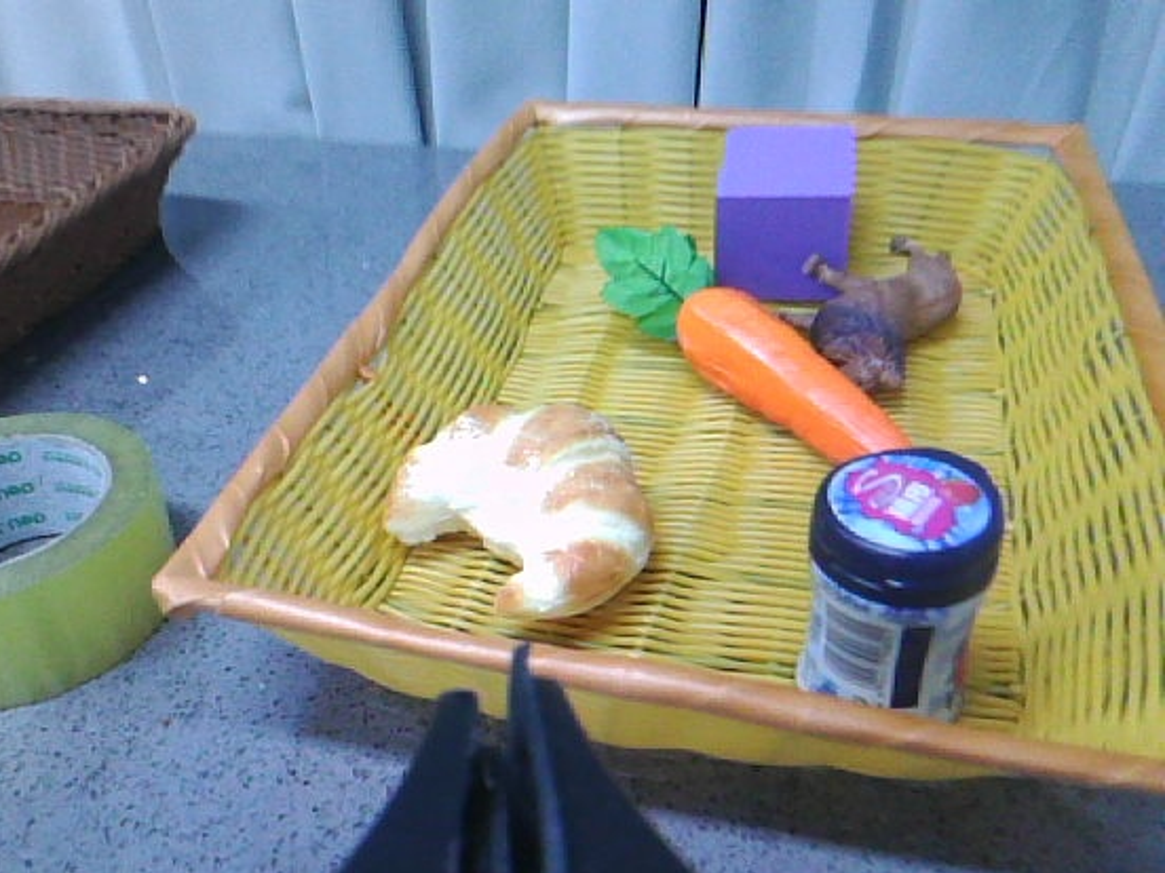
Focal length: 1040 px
Does the width of the purple cube located at (788, 178) fall short of 40 millimeters? Answer yes or no.
No.
Compared to the purple cube located at (788, 178), does the yellow basket located at (1041, 380) lie to the left or the right in this wrist-camera image?
right
Which vertical direction in the frame gets the croissant over to the purple cube located at (788, 178)?
up
Pretend the robot grabs the croissant and brings it to the yellow basket located at (1041, 380). Does the gripper carry it left or right in the frame?
right
Please state whether the purple cube located at (788, 178) is down or up from the yellow basket located at (1041, 380) in the image frame.
up
